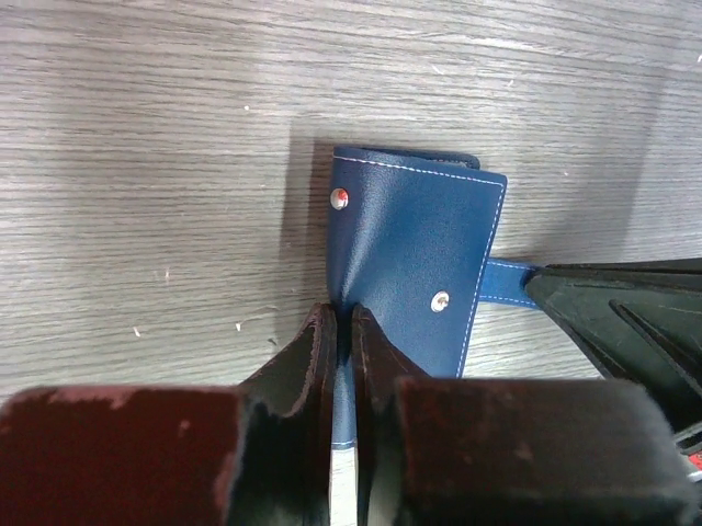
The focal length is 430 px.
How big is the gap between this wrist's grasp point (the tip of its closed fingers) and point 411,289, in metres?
0.028

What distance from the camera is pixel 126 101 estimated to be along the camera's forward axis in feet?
0.416

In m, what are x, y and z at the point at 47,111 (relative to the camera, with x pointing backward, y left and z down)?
(-0.121, 0.086, -0.044)

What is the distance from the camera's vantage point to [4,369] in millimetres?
136

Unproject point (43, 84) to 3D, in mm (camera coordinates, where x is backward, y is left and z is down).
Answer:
(-119, 86, -50)

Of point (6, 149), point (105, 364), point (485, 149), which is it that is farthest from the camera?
point (485, 149)

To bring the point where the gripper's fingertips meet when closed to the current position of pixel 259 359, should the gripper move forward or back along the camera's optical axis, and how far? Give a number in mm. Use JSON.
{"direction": "forward", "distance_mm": 19}

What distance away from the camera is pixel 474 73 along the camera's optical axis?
0.165 meters

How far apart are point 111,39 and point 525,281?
0.603 feet

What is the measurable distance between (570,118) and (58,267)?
20.7cm

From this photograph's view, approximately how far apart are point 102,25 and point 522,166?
16.1cm

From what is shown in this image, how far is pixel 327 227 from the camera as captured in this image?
0.146 m

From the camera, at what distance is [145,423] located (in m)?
0.032

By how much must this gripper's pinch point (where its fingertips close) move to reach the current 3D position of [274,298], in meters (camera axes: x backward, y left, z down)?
(-0.014, 0.026, -0.006)

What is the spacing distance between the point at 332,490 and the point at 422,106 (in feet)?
0.578

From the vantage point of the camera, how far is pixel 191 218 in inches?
5.65

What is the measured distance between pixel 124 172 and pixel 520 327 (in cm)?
18.7

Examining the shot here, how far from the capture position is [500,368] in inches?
8.73

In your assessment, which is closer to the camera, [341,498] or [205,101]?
[205,101]

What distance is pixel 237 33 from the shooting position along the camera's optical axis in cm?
13.2

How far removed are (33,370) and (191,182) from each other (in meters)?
0.081

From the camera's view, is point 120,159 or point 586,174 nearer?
point 120,159

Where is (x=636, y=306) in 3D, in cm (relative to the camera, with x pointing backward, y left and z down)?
(-16.8, -11.2, 1.6)

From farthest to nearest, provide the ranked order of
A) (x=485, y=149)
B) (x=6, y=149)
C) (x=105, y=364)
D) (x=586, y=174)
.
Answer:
1. (x=586, y=174)
2. (x=485, y=149)
3. (x=105, y=364)
4. (x=6, y=149)

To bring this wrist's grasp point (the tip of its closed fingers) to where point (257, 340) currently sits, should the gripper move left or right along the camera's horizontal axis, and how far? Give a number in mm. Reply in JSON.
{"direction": "left", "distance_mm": 33}

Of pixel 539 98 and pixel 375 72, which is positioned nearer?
pixel 375 72

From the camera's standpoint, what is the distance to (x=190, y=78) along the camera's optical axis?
131 mm
